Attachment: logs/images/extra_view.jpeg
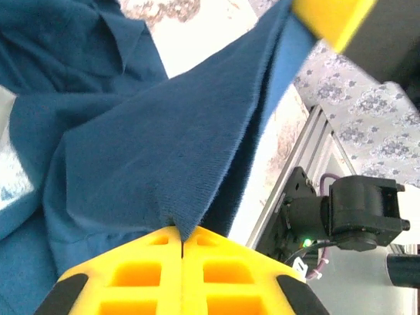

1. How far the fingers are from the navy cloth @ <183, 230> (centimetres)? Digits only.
1.3
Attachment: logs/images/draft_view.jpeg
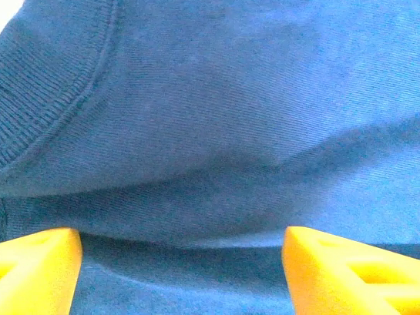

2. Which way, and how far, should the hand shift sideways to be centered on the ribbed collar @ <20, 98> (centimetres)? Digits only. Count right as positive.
-4.8
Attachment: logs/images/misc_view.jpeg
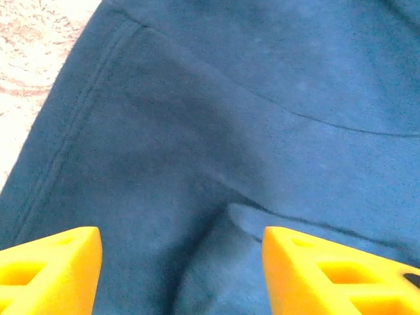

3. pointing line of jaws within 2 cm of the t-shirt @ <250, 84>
no
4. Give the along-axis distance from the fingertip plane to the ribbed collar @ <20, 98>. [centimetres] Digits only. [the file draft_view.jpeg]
1.5
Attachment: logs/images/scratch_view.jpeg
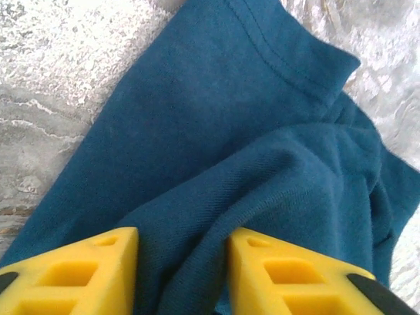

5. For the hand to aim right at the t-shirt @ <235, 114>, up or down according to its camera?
up
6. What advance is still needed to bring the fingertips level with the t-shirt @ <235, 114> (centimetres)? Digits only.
5.4
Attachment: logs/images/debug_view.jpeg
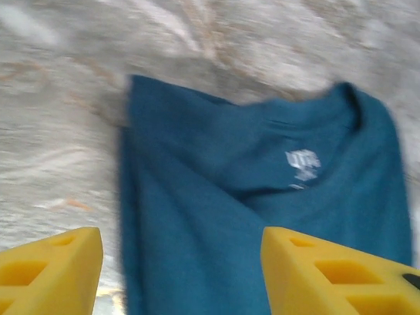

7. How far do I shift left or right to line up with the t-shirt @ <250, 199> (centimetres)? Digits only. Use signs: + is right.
4.3
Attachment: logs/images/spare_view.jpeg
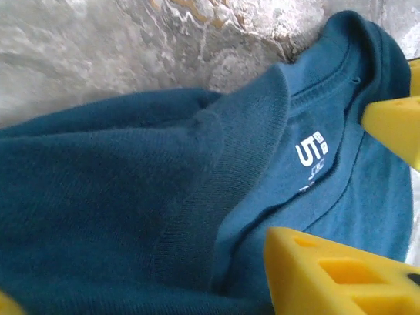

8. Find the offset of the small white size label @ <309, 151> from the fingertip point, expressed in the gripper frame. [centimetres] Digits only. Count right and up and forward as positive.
6.0, 0.2, 5.4
